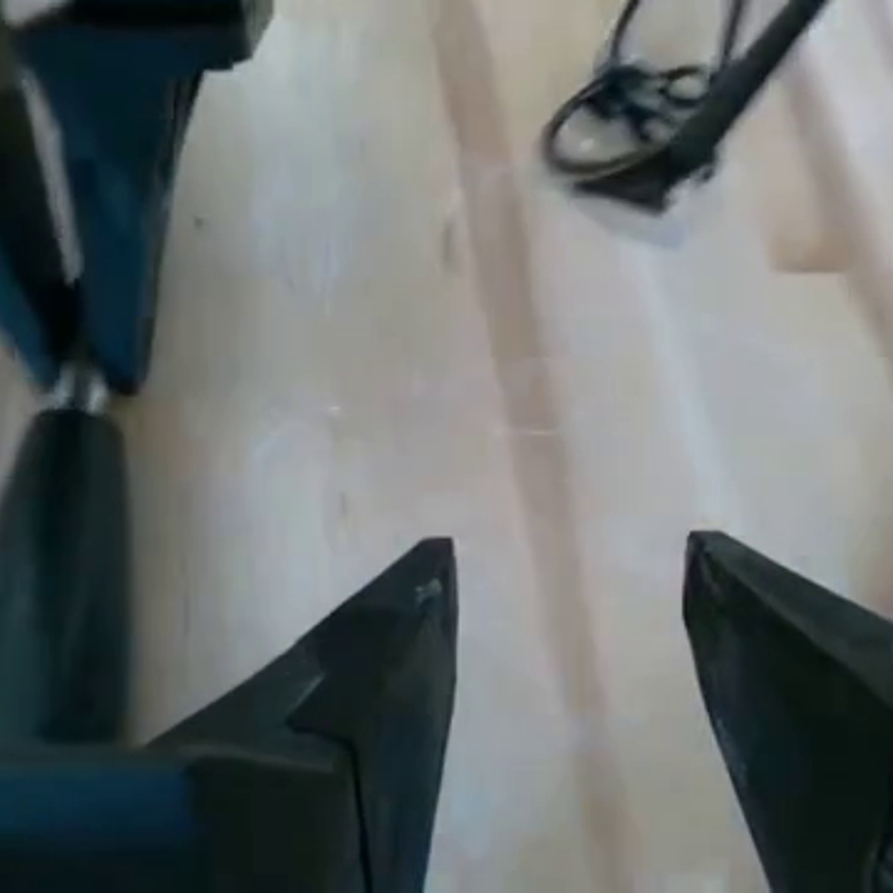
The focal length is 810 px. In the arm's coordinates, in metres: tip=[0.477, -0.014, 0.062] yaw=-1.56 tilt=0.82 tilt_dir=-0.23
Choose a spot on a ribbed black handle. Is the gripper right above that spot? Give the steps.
Ribbed black handle: pixel (35, 690)
Spot straight below the gripper: (460, 657)
Offset right in the picture ~ -0.071 m
Offset up in the picture ~ -0.013 m
Picture right, in the arm's axes = (cos(yaw), sin(yaw)) = (cos(-1.56), sin(-1.56)) = (0.011, -1.000)
Picture up, in the arm's axes = (-sin(yaw), cos(yaw)) = (1.000, 0.011)
Move = offset right * picture right + offset up * picture up = -0.071 * (0.011, -1.000) + (-0.013) * (1.000, 0.011) = (-0.014, 0.071) m
New position = tip + move = (0.477, -0.014) + (-0.014, 0.071) = (0.463, 0.057) m
Length of the move = sqrt((-0.014)**2 + 0.071**2) = 0.072 m
Lined up (within 0.02 m)? 0.072 >= 0.02, so no
